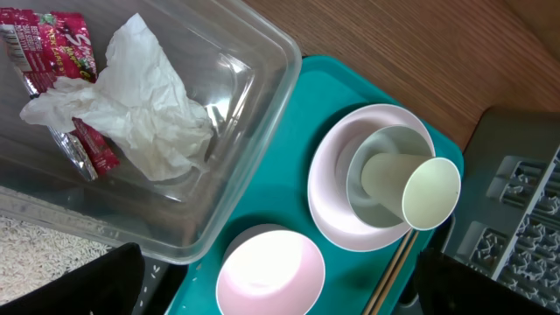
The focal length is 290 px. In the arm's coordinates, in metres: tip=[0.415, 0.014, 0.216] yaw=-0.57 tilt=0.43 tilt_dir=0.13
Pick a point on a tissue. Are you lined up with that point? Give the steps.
Tissue: at (136, 106)
Where the gripper would land: (210, 153)
Offset right in the picture ≈ -0.063 m
Offset up in the picture ≈ 0.049 m
Picture right, in the arm's axes = (cos(yaw), sin(yaw)) = (cos(-0.57), sin(-0.57)) = (0.842, -0.540)
Picture up, in the arm's axes = (-sin(yaw), cos(yaw)) = (0.540, 0.842)
Move = offset right × picture right + offset up × picture up = -0.063 × (0.842, -0.540) + 0.049 × (0.540, 0.842) = (-0.027, 0.075) m
New position = tip + move = (0.415, 0.014) + (-0.027, 0.075) = (0.388, 0.089) m
Length of the move = √((-0.027)² + 0.075²) = 0.080 m
Lined up (within 0.02 m)? 0.080 ≥ 0.02, so no
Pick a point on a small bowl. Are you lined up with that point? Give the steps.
Small bowl: at (271, 276)
Where the gripper would land: (210, 153)
Offset right in the picture ≈ 0.065 m
Offset up in the picture ≈ -0.151 m
Picture right, in the arm's axes = (cos(yaw), sin(yaw)) = (cos(-0.57), sin(-0.57)) = (0.842, -0.540)
Picture up, in the arm's axes = (-sin(yaw), cos(yaw)) = (0.540, 0.842)
Move = offset right × picture right + offset up × picture up = 0.065 × (0.842, -0.540) + (-0.151) × (0.540, 0.842) = (-0.027, -0.162) m
New position = tip + move = (0.415, 0.014) + (-0.027, -0.162) = (0.388, -0.148) m
Length of the move = √((-0.027)² + (-0.162)²) = 0.164 m
Lined up (within 0.02 m)? 0.164 ≥ 0.02, so no
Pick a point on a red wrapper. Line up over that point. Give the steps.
Red wrapper: at (47, 40)
Where the gripper would land: (210, 153)
Offset right in the picture ≈ -0.122 m
Offset up in the picture ≈ 0.098 m
Picture right, in the arm's axes = (cos(yaw), sin(yaw)) = (cos(-0.57), sin(-0.57)) = (0.842, -0.540)
Picture up, in the arm's axes = (-sin(yaw), cos(yaw)) = (0.540, 0.842)
Move = offset right × picture right + offset up × picture up = -0.122 × (0.842, -0.540) + 0.098 × (0.540, 0.842) = (-0.050, 0.148) m
New position = tip + move = (0.415, 0.014) + (-0.050, 0.148) = (0.365, 0.162) m
Length of the move = √((-0.050)² + 0.148²) = 0.156 m
Already lined up (within 0.02 m)? 0.156 ≥ 0.02, so no
